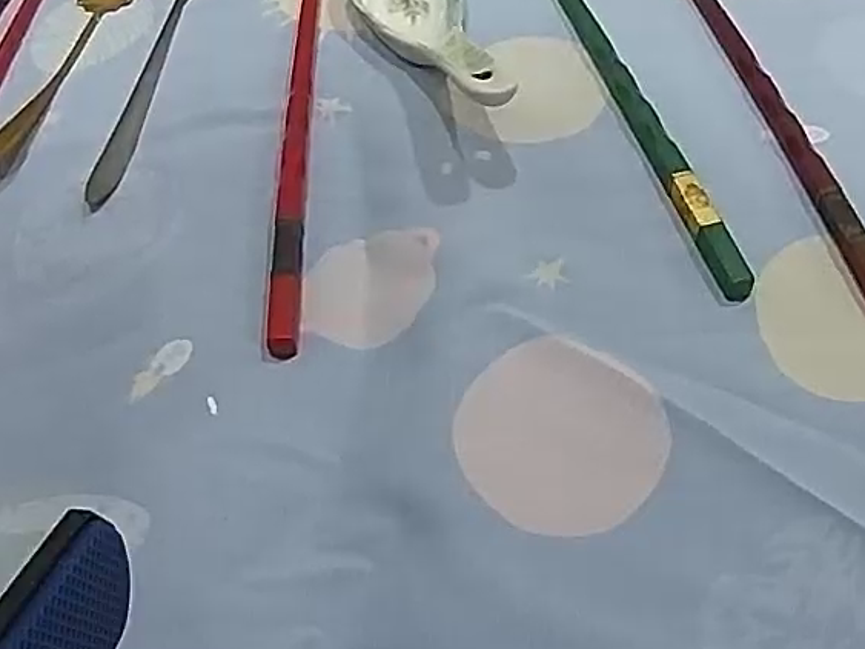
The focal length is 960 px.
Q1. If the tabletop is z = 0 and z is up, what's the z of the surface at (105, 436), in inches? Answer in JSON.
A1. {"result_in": 0.0}

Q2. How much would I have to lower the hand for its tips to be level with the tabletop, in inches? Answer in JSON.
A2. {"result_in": 2.5}

